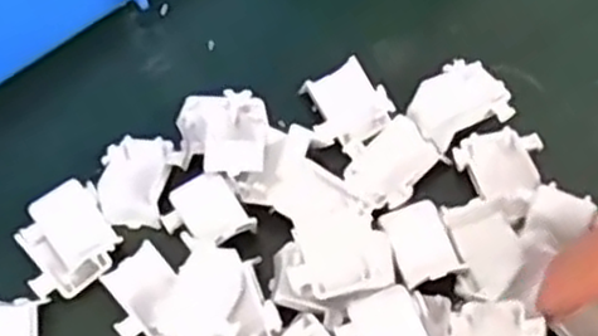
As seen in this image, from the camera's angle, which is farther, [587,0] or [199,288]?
[587,0]

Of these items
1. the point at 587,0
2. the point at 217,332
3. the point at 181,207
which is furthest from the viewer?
the point at 587,0

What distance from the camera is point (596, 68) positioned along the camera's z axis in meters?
0.33

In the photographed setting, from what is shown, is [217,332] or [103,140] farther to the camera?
[103,140]

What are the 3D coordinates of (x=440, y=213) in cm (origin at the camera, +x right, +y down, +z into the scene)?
(4.7, 1.5, 29.7)

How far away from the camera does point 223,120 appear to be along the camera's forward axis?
0.33 metres

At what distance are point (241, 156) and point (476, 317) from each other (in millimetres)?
98

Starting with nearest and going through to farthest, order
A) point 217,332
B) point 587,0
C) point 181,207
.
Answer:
point 217,332, point 181,207, point 587,0

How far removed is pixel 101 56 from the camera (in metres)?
0.36

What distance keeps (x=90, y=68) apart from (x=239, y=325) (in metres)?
0.14

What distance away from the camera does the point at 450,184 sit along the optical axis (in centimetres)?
30.8

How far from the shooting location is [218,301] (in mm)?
288

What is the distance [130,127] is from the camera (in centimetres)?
33.4

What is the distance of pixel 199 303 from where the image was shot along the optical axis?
0.948 feet

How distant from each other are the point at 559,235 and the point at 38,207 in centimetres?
17.5

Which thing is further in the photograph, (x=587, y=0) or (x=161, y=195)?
(x=587, y=0)

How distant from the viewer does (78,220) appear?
1.028 ft

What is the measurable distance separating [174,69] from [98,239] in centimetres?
7.5

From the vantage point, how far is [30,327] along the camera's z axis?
11.72 inches

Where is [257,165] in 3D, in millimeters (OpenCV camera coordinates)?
(-14, -1, 312)

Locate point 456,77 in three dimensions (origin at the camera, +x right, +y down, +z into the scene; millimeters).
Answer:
(58, -33, 329)

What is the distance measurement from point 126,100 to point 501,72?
0.14 meters

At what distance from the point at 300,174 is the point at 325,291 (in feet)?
0.15
